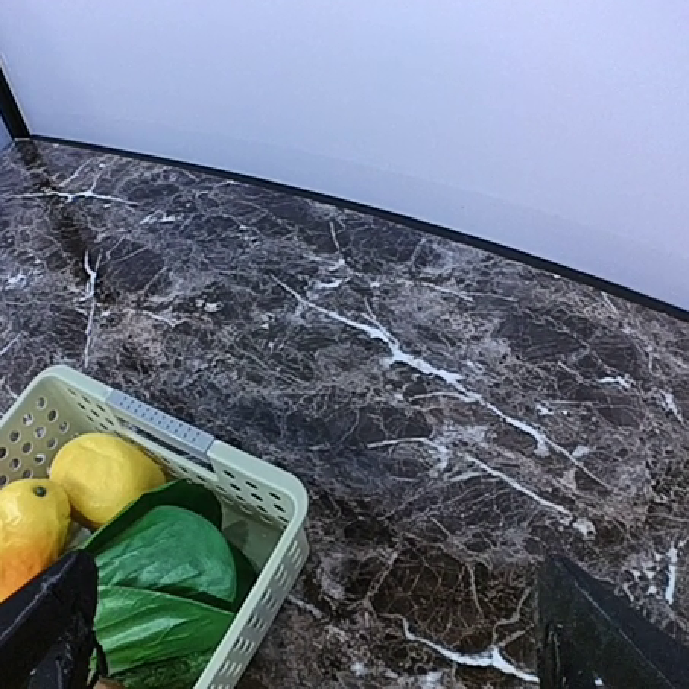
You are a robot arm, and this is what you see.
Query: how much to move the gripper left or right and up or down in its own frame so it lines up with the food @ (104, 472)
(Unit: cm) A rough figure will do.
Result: Aligning the claw with the food @ (104, 472) in the gripper's frame takes 13 cm to the left and 12 cm down.
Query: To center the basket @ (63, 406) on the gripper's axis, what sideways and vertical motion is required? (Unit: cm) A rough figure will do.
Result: It's 18 cm to the left and 11 cm down in the gripper's frame.
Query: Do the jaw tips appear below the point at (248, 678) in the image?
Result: No.
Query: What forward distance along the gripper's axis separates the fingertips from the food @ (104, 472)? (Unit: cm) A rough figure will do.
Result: The food @ (104, 472) is 16 cm ahead.
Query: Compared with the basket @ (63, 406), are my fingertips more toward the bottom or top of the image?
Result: The fingertips are nearer the bottom of the image than the basket @ (63, 406).
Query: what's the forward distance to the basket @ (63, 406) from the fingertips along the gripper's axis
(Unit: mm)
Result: That'd be 214 mm.
